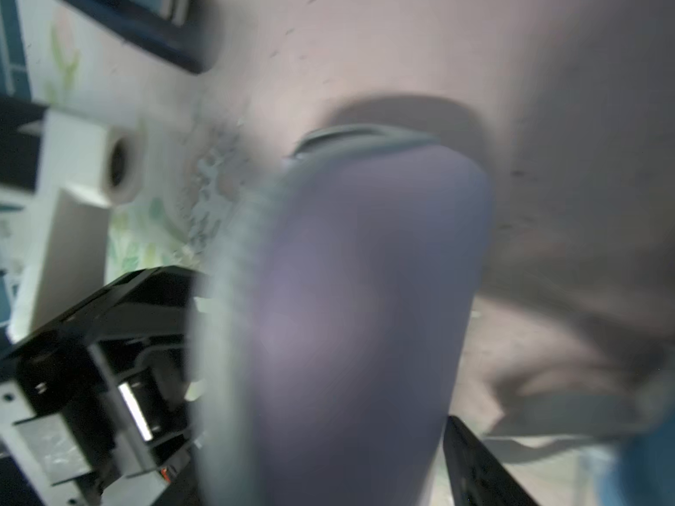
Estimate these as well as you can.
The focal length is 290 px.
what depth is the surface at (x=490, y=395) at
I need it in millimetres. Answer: 134 mm
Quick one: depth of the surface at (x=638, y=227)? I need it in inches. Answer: 3.8 in
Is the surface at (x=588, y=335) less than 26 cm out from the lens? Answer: yes
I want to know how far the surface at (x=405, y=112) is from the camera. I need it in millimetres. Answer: 129 mm
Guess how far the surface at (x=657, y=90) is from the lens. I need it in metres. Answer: 0.090 m
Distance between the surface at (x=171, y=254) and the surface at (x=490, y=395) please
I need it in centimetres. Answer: 25.6 cm
